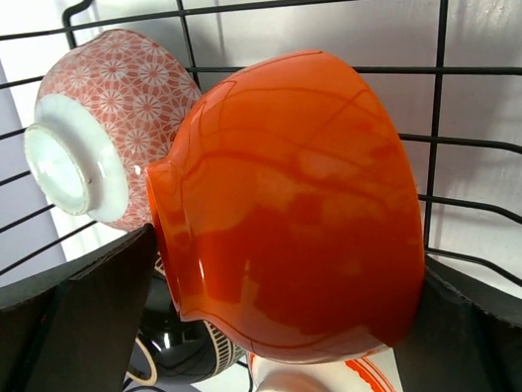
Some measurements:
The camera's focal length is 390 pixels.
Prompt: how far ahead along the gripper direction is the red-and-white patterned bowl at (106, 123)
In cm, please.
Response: 5.4 centimeters.

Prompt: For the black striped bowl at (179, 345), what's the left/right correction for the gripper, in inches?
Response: Left by 2.1 inches.

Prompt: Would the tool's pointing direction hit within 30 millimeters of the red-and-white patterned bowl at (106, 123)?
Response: No.

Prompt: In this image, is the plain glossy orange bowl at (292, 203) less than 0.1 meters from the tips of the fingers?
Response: Yes.

